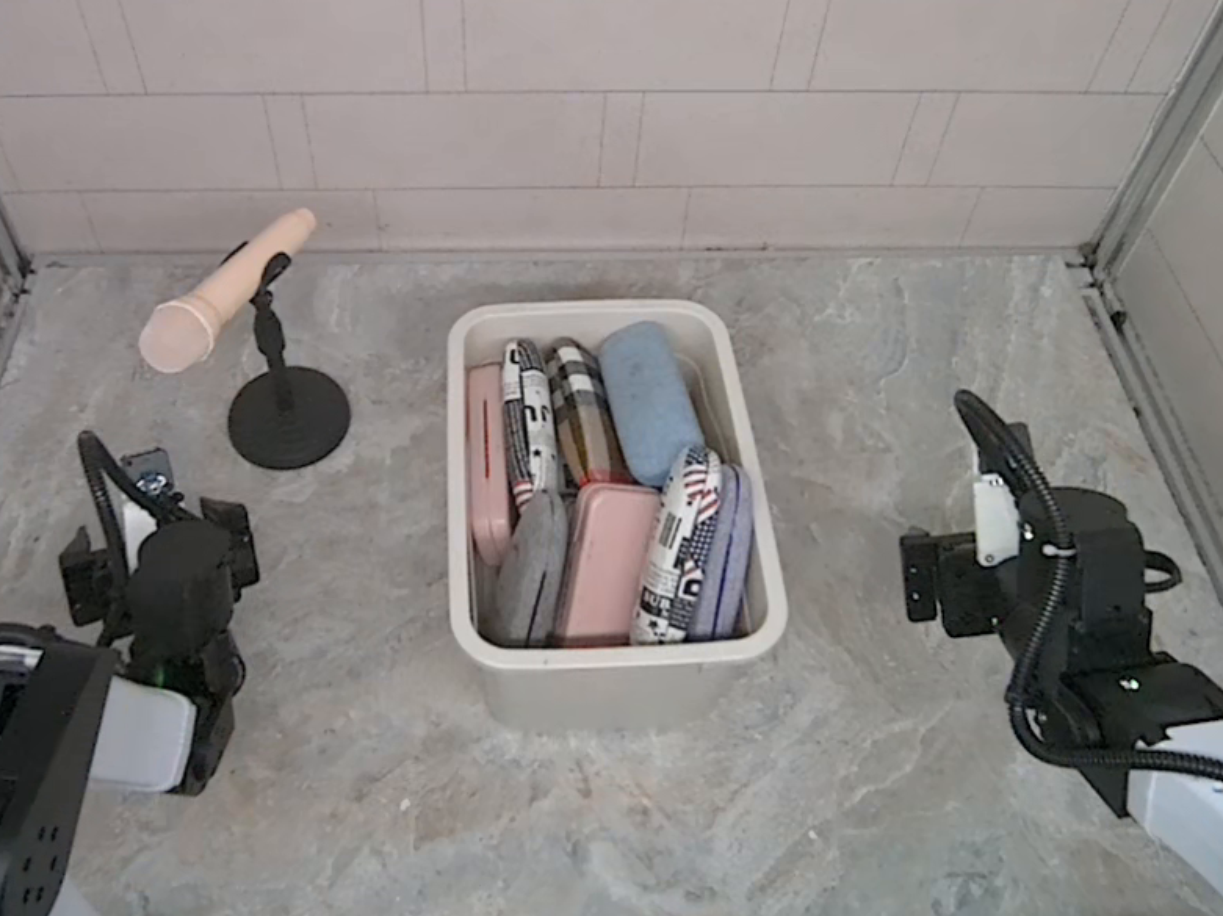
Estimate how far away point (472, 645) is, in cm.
76.2
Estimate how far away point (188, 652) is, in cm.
72.6
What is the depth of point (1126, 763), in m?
0.59
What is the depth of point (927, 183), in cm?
119.8
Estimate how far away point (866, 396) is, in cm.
111.6
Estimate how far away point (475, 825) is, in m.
0.85
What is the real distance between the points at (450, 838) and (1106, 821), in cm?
48.6
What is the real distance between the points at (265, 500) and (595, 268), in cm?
42.3
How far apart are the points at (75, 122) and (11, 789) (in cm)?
80.3
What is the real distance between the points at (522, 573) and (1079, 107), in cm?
74.2
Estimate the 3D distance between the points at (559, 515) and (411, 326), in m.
0.41
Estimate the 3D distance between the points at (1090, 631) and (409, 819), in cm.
49.0
